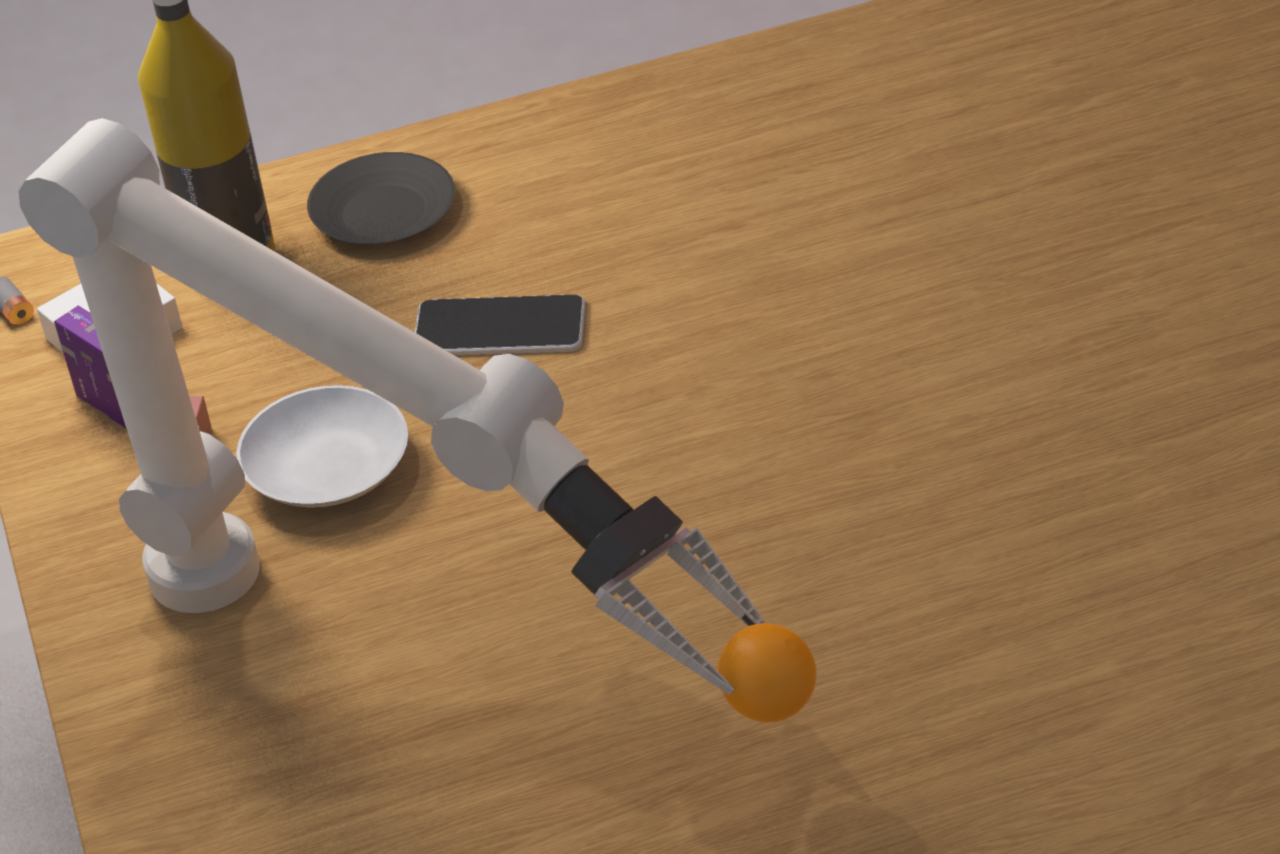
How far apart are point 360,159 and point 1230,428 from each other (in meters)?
0.90

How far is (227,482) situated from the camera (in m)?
2.16

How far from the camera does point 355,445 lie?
7.663 ft

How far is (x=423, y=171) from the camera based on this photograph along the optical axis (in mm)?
2605

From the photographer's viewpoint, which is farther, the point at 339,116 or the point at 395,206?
the point at 339,116

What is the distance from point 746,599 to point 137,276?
521 millimetres

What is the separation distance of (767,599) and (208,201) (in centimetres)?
66.4

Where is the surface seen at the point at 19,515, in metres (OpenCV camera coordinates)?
(-0.542, 0.077, 2.309)

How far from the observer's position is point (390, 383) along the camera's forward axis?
1967 mm

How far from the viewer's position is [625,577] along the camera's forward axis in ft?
6.36

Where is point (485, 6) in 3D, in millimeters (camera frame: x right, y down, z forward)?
(-235, -640, 4024)

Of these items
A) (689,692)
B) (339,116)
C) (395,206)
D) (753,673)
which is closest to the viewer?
(753,673)

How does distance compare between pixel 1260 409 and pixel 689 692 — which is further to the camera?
pixel 1260 409

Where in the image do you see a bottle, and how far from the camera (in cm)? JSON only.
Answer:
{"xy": [202, 122], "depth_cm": 237.0}

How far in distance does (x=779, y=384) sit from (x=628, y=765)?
451 mm

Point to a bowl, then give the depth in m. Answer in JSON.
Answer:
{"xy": [322, 446], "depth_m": 2.338}

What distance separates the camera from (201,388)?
2.42 meters

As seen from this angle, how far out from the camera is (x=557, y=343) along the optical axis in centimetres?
240.9

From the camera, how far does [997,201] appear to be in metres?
2.52
